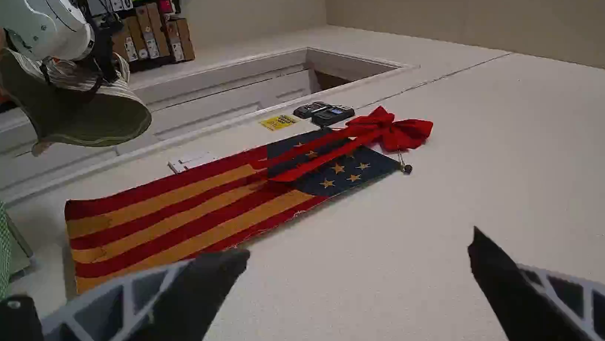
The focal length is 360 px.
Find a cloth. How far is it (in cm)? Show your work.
Location: (228, 200)
Edges: (70, 248), (380, 153)
Size in the image = sqrt((380 - 70)**2 + (248 - 153)**2) = 324 px
True size ~ 72.6 cm
Distance from the camera = focal length * true size / size in the image = 360 * 72.6 / 324 = 80.7 cm
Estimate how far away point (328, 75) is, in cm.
221.0
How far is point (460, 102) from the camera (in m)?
1.285
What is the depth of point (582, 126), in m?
1.054
